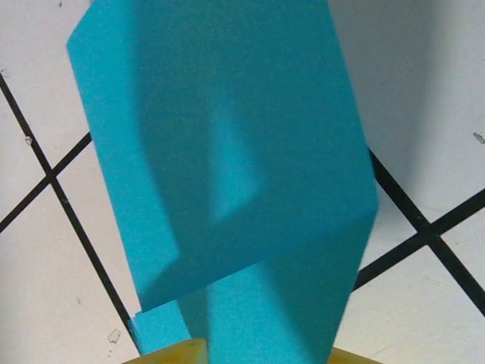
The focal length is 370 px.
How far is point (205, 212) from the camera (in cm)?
11.9
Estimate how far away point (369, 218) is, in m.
0.103
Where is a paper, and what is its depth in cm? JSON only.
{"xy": [228, 167], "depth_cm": 11.5}
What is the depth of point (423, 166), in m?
0.100
